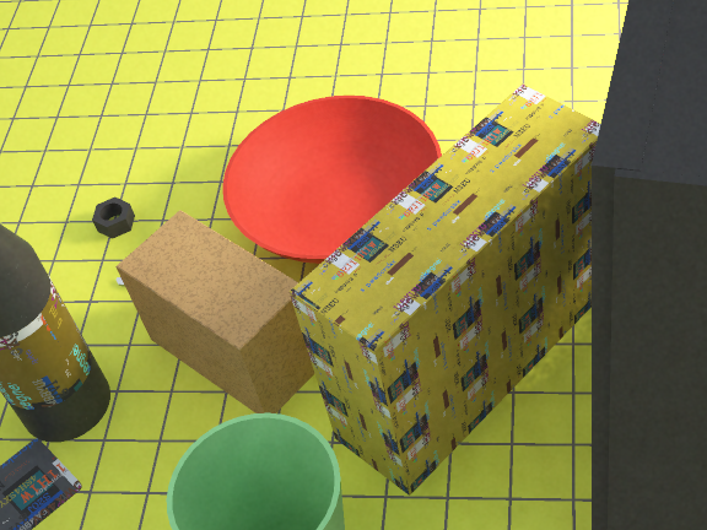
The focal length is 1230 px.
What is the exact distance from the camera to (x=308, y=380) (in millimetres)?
800

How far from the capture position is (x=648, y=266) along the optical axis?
45.0 cm

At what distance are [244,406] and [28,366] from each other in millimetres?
140

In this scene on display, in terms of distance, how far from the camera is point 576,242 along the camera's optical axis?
73.3 centimetres

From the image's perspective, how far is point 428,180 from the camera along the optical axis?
0.685m

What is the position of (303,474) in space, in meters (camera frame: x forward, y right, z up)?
(0.677, -0.027, -0.116)

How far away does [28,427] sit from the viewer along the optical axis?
795mm

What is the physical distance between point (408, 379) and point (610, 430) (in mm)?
143

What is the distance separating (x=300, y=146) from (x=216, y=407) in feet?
0.722

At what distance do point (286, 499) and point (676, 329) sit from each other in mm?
300

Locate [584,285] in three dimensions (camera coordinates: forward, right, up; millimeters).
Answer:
(775, 147, -13)

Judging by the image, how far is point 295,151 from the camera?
912 millimetres

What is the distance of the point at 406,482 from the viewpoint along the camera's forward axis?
2.369 feet

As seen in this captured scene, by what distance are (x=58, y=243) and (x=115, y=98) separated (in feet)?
0.501

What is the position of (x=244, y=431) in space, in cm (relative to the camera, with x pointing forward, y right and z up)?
(65.6, -5.8, -8.9)

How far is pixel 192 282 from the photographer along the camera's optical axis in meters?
0.760

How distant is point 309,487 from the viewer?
2.242 feet
